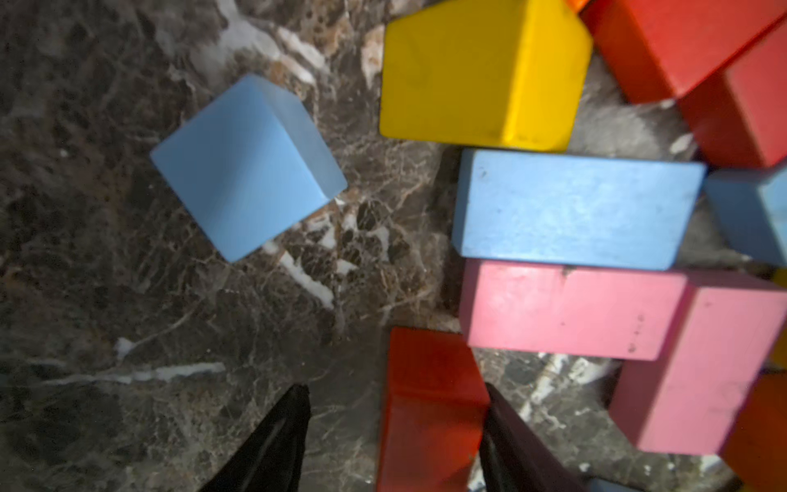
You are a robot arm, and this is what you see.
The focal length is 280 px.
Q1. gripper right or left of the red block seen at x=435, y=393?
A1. Left

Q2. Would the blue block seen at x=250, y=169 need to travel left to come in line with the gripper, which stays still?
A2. Nope

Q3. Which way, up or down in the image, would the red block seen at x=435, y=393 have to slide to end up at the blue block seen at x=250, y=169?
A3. Up

